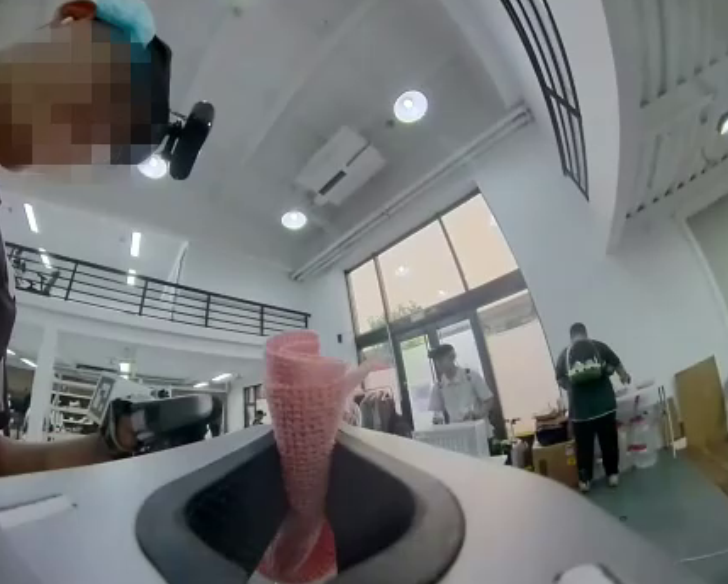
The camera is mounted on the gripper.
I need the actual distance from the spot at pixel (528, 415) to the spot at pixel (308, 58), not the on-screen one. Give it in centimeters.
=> 632.2
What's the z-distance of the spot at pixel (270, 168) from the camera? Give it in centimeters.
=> 481.8
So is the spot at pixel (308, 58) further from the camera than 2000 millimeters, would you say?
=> Yes
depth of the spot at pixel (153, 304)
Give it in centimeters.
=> 373.4
